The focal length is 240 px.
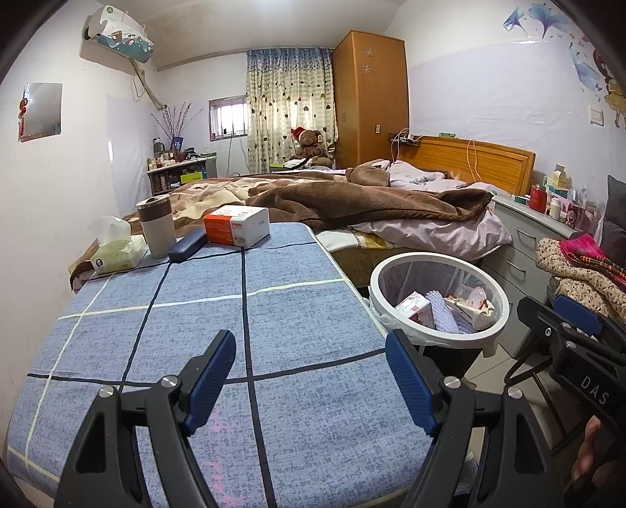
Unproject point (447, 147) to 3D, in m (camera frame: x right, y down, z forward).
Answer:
(0.989, -0.880, 1.363)

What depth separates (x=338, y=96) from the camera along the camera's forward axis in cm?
214.0

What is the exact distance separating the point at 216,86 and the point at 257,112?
2.114 ft

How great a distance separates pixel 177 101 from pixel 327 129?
186.6cm

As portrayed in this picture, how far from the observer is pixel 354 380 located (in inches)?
8.68

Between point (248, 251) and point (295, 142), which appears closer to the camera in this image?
point (248, 251)

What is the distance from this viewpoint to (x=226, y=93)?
2121 millimetres

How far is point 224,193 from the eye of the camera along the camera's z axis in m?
0.94

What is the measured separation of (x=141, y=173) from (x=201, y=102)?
3.610 feet

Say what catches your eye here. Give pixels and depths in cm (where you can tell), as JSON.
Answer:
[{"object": "unmade bed", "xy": [352, 203], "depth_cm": 81.4}, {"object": "blue checked tablecloth", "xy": [305, 313], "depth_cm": 31.7}, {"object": "tissue pack", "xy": [117, 254], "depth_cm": 42.0}, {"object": "dark glasses case", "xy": [188, 244]}]

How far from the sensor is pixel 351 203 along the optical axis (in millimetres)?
816

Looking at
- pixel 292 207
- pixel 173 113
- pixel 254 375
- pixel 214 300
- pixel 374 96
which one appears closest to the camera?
pixel 254 375

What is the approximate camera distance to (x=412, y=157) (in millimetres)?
1801

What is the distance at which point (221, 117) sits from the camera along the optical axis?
2296 millimetres

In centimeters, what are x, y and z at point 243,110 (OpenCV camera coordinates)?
(-76.8, -187.2, 229.5)

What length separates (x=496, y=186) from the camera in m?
0.97

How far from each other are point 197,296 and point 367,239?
23.96 inches

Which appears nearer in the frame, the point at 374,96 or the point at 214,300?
the point at 214,300
